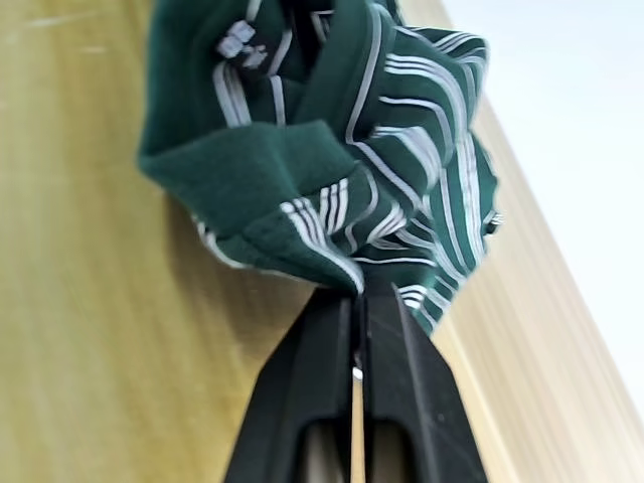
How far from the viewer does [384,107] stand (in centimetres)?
12.4

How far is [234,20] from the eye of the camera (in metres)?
0.10

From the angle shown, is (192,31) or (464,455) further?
(192,31)

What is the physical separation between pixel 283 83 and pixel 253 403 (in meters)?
0.11

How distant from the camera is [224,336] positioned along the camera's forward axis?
10.7 centimetres

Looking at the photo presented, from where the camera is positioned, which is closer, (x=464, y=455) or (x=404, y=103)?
(x=464, y=455)

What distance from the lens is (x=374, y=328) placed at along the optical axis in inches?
2.57

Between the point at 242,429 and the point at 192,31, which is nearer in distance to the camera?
the point at 242,429

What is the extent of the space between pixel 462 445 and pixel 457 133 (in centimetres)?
12.4

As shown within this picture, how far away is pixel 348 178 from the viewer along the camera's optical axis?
0.10m

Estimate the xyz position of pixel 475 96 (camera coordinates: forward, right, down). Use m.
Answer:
(0.149, 0.073, -0.079)

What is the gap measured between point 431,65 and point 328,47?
4.7 centimetres

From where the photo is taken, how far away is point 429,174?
12.5 centimetres

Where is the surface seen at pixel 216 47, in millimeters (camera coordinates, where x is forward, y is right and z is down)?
(104, -37, -71)

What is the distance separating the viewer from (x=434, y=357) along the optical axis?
0.210 feet

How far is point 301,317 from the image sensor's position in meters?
0.07

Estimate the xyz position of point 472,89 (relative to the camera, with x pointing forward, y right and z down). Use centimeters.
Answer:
(14.2, 6.8, -7.9)

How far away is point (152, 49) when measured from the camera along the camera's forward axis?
95mm

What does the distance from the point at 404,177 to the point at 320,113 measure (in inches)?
1.60

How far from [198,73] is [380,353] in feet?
0.34

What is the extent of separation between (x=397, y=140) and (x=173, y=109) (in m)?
0.08
